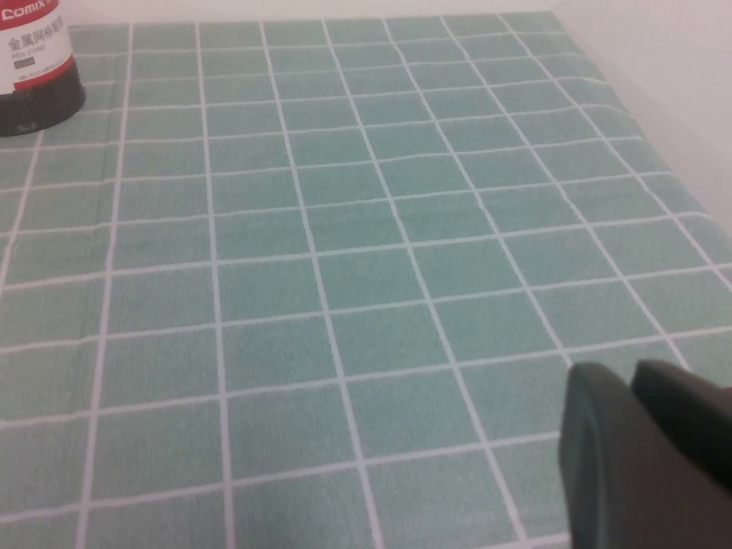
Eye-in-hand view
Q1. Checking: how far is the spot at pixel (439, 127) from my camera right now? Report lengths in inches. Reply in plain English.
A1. Approximately 20.4 inches.

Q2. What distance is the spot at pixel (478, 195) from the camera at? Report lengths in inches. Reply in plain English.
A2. Looks like 17.9 inches.

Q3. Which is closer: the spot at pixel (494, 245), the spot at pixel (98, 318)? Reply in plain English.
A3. The spot at pixel (98, 318) is nearer.

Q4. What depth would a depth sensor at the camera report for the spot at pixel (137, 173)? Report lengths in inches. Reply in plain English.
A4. Its depth is about 17.4 inches.

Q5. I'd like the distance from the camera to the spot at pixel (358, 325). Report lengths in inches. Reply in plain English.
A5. Maybe 13.7 inches.

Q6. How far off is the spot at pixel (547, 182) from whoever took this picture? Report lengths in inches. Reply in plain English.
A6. Maybe 18.5 inches.

